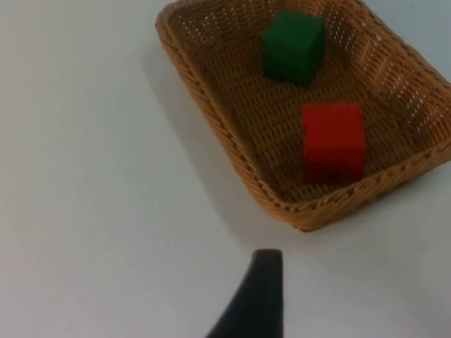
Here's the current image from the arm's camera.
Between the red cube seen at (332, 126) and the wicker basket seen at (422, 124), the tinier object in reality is the red cube.
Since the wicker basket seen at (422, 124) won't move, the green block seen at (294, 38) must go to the right in the image to meet it.
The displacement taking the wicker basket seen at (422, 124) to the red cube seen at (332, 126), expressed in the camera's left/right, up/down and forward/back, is 8cm to the left, 0cm down and 4cm back.
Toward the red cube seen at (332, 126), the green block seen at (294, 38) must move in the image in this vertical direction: down.
